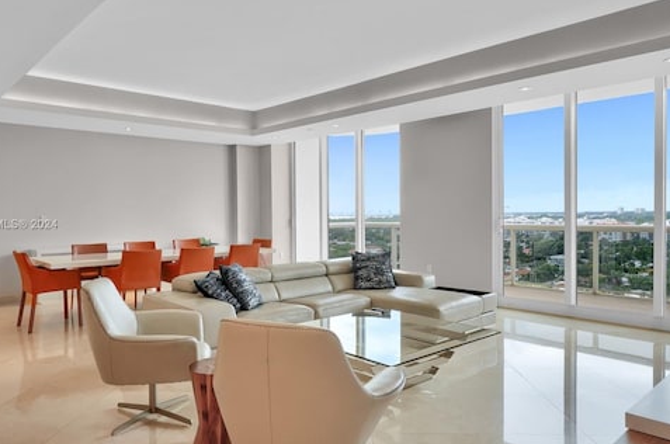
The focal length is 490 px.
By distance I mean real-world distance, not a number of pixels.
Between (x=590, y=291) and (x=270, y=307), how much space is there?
12.3 ft

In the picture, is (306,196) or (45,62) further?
(306,196)

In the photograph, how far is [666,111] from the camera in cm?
504

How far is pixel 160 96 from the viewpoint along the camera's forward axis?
6.67m

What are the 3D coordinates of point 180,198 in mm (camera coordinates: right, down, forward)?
(-2572, -383, 8126)

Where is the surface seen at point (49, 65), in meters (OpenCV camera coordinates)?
(-3.06, -1.68, 5.23)

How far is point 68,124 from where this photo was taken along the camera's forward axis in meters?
6.40

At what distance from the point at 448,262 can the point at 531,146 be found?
1.79 metres

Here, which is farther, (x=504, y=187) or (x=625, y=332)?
(x=504, y=187)

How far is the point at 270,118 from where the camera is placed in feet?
24.8

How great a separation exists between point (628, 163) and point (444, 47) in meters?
2.40

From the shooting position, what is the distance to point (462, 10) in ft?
12.8

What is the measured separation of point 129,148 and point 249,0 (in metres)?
4.72

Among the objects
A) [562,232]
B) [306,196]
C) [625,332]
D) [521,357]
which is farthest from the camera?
[306,196]

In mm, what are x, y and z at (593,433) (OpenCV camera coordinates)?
(1437, 1177, 2749)

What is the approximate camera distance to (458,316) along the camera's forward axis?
4.47 m

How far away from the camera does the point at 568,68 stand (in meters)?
4.24

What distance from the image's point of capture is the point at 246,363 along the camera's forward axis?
72.0 inches

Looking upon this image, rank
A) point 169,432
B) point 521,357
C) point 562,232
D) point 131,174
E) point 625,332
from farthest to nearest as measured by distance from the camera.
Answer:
point 131,174 → point 562,232 → point 625,332 → point 521,357 → point 169,432

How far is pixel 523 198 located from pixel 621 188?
3.61ft

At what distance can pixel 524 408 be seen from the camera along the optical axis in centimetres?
310

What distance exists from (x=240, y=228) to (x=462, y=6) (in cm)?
588

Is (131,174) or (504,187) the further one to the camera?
(131,174)
